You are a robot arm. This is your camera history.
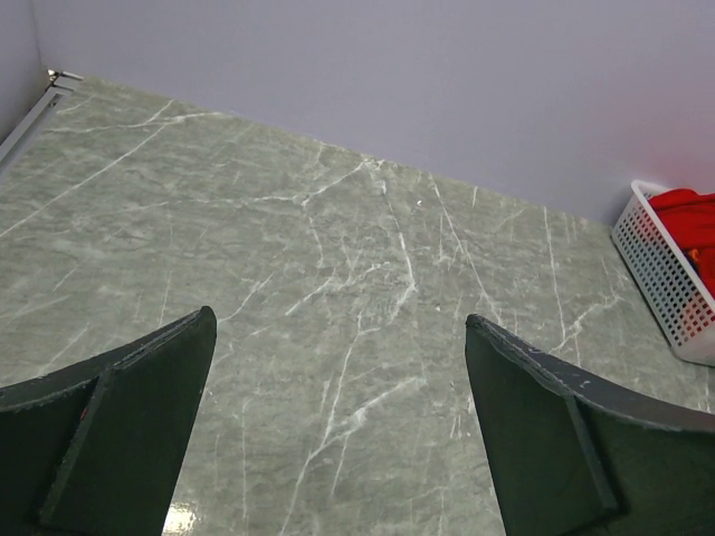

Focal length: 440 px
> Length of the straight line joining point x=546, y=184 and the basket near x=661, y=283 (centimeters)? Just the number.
24.5
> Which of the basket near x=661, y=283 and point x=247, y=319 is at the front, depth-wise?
point x=247, y=319
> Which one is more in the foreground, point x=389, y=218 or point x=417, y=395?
point x=417, y=395
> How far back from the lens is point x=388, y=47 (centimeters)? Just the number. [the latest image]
59.6
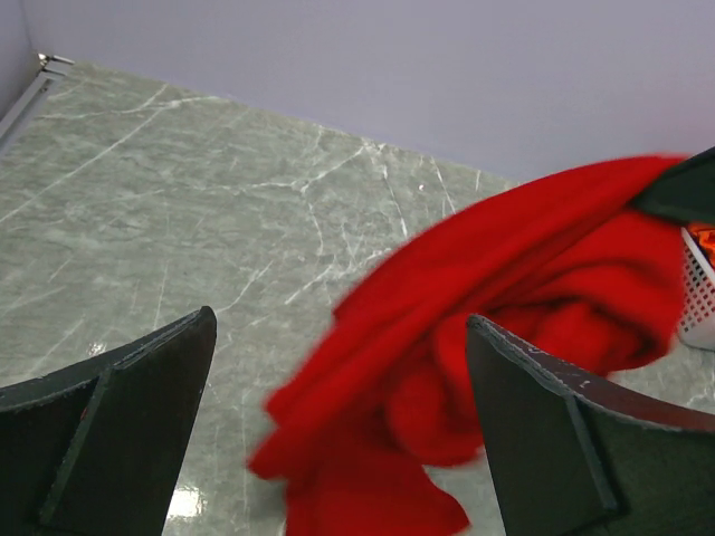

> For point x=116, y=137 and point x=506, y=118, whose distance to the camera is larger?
point x=506, y=118
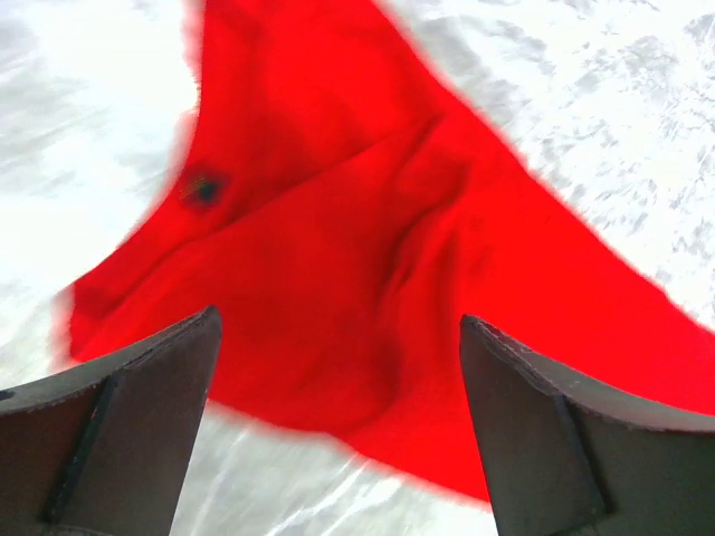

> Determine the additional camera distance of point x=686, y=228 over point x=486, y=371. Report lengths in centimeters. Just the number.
19.9
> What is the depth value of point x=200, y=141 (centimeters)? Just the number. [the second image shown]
56.7
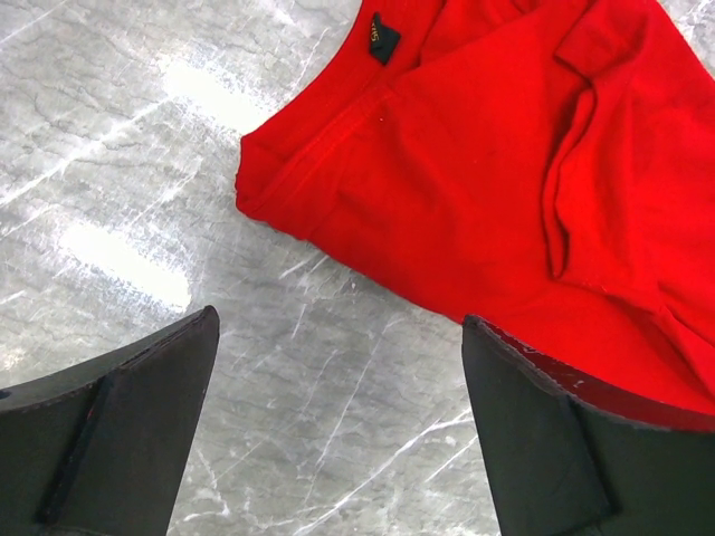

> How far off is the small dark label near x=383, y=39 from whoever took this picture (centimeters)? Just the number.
20.7
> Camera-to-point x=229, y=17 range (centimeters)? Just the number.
19.8
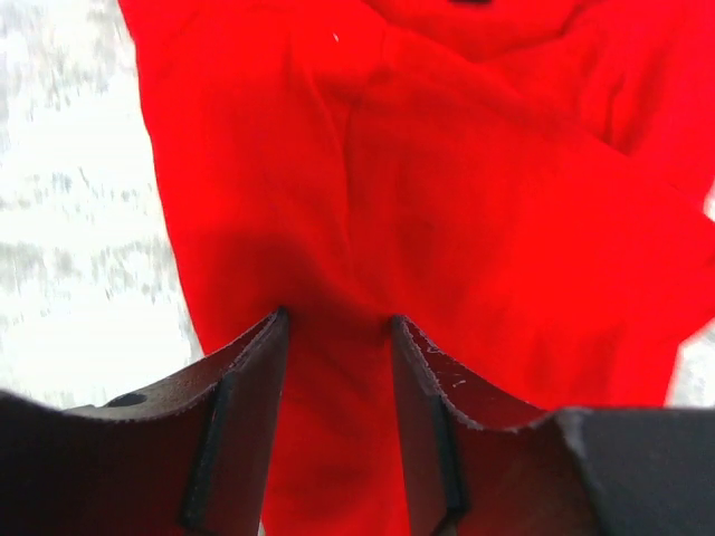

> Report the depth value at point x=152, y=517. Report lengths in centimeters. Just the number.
6.1
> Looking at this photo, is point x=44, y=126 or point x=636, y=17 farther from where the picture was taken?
point x=636, y=17
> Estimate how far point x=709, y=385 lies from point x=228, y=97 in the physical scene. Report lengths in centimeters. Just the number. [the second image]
81.1
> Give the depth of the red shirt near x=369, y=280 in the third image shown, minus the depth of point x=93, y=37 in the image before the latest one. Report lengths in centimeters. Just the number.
6.3
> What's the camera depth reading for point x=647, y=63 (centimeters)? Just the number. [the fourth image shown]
24.1
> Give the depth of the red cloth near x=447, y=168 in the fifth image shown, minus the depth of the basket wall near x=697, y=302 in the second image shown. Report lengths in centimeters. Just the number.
-47.2
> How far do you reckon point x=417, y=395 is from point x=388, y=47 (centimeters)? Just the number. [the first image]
45.9
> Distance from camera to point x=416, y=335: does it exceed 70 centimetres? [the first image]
no
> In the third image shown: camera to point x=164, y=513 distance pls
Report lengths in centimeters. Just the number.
10.9
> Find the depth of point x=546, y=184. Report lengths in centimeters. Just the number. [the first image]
78.2
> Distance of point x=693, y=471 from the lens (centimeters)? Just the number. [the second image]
5.1
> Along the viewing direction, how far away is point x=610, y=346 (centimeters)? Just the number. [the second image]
22.7
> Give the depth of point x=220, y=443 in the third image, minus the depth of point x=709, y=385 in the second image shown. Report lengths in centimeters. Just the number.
-35.9
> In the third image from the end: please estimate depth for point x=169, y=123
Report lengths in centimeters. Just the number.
20.7
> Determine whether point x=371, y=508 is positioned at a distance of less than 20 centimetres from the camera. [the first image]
no
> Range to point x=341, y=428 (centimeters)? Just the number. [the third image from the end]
27.0
